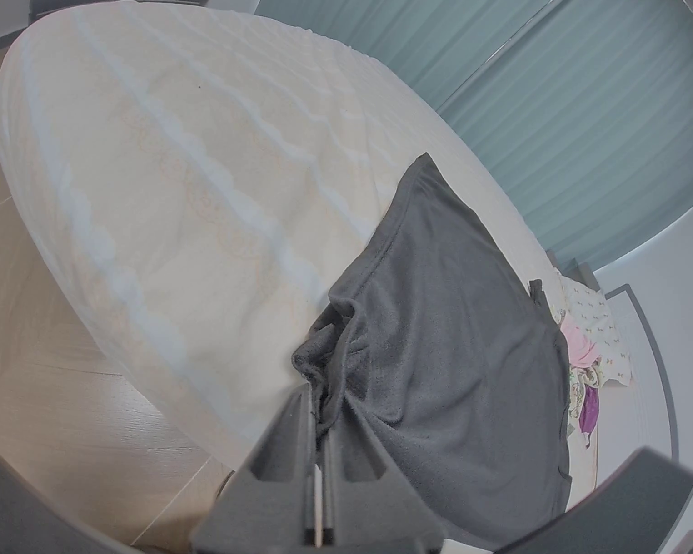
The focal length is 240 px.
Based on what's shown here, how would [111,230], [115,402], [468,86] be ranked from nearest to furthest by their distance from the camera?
[111,230], [115,402], [468,86]

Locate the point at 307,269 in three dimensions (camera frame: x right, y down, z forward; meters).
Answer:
(-0.022, -0.004, 0.132)

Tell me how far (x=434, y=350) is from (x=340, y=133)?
231 mm

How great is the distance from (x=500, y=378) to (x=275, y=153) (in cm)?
28.8

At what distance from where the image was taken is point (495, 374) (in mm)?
203

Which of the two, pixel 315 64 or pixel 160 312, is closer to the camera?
pixel 160 312

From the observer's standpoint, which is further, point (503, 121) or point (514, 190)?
point (514, 190)

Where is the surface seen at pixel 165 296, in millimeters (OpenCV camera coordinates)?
(-78, 9, 84)

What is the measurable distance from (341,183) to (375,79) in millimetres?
629

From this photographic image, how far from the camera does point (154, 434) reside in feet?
0.98

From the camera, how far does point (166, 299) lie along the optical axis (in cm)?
8.4

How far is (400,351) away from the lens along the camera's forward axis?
0.13 meters

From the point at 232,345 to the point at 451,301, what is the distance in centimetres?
18.1

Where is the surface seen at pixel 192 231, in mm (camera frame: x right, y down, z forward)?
(-74, -22, 98)

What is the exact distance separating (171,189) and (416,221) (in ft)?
0.70

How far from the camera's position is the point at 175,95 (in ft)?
0.39

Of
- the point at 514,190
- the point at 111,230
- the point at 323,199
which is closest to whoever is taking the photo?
the point at 111,230

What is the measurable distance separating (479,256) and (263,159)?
297mm

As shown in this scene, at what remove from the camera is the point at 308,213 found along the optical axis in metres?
0.15

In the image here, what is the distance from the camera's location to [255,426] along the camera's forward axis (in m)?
0.09

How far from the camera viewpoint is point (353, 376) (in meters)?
0.11

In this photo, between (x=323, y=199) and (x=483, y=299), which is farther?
(x=483, y=299)

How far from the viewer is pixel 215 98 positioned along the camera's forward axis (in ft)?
0.47
